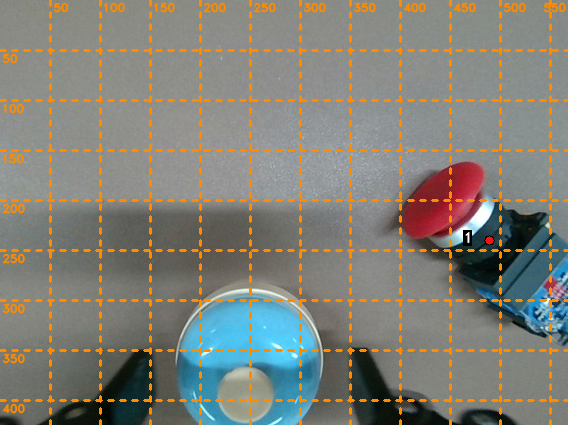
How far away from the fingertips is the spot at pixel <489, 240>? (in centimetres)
10.7 centimeters.
